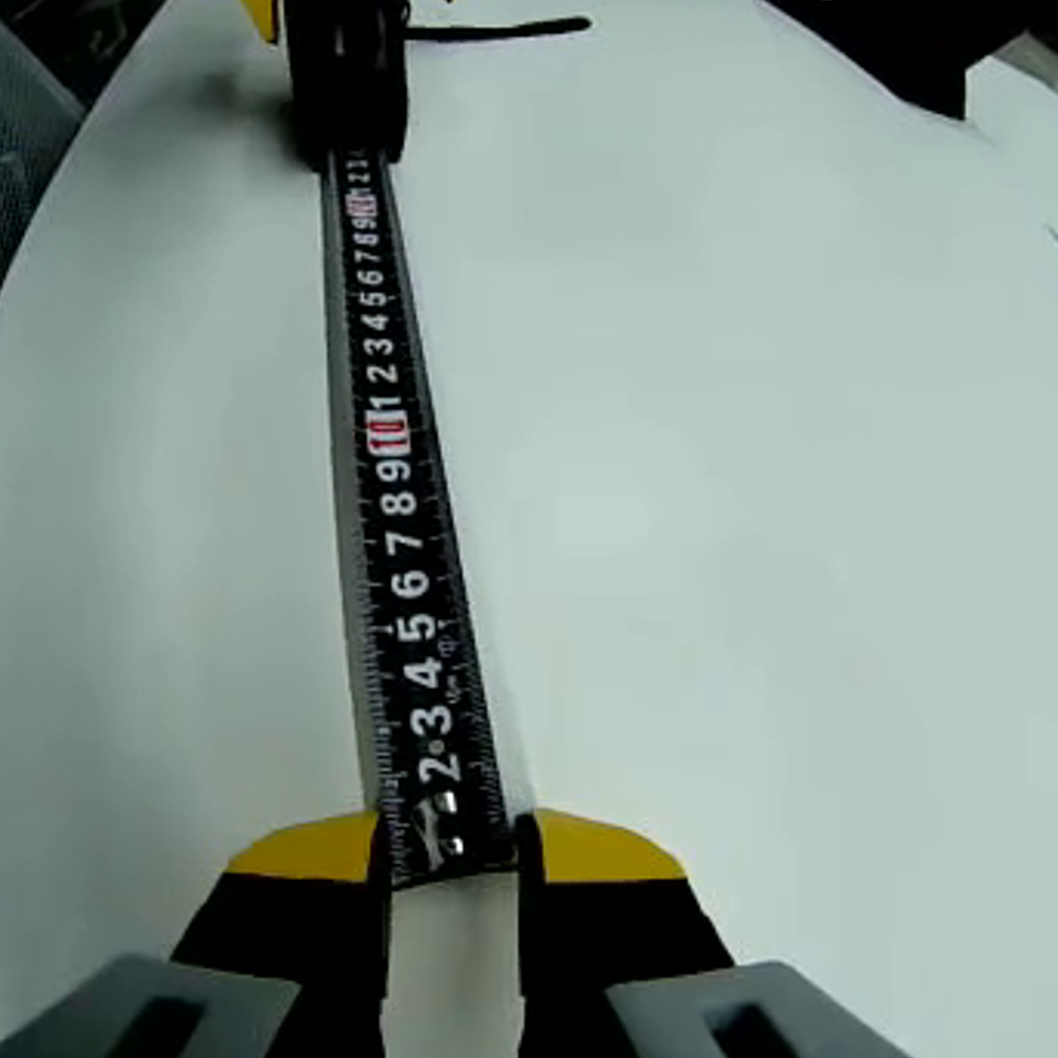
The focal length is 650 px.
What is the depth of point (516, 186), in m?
0.22
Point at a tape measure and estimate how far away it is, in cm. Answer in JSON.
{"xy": [421, 686], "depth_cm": 12.6}
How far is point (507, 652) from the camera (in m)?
0.14
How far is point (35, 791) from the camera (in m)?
0.12
